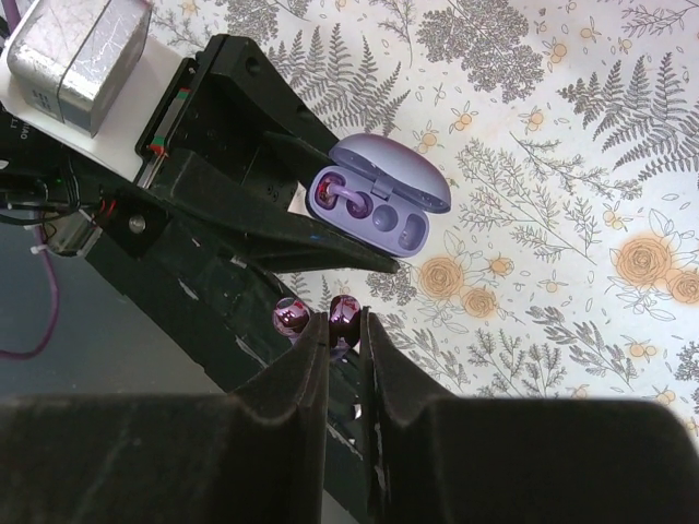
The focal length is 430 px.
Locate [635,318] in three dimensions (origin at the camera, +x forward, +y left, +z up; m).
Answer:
(0.369, -0.248, -0.045)

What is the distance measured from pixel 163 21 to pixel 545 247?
1.458 feet

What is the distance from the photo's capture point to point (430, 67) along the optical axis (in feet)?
1.28

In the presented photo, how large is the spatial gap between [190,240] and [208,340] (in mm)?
107

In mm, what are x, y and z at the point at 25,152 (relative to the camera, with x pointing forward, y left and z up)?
(197, 151, 53)

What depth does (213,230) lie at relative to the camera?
0.659ft

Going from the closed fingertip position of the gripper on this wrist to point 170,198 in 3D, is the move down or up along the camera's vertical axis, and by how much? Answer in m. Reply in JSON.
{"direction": "up", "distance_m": 0.046}

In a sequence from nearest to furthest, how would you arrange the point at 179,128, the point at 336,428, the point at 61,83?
the point at 61,83 → the point at 179,128 → the point at 336,428

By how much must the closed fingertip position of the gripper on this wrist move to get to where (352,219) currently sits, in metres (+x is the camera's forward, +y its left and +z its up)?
(0.056, -0.002, 0.042)

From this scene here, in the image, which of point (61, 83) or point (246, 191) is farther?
point (246, 191)

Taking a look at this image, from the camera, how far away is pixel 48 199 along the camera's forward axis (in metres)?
0.25

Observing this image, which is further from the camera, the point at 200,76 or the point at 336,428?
the point at 336,428

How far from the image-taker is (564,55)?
1.207ft

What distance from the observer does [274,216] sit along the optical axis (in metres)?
0.20

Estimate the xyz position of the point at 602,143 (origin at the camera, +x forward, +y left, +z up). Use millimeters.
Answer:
(366, -218, 106)

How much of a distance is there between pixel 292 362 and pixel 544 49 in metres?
0.39

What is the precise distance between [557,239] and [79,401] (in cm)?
40.2

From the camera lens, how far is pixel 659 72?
1.162 ft

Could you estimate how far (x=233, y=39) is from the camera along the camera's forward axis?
7.13 inches

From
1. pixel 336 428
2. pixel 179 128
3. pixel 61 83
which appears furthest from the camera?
pixel 336 428

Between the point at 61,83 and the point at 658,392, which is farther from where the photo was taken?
the point at 658,392

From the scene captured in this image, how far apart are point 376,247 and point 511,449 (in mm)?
181

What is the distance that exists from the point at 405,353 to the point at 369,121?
0.22 m

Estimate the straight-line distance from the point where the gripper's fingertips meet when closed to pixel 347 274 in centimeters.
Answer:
27.0

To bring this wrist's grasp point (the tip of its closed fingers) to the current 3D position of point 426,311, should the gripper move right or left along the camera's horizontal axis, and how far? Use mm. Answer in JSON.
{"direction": "right", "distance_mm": 74}

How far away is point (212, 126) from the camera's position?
7.48 inches

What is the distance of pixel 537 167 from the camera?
37.8cm
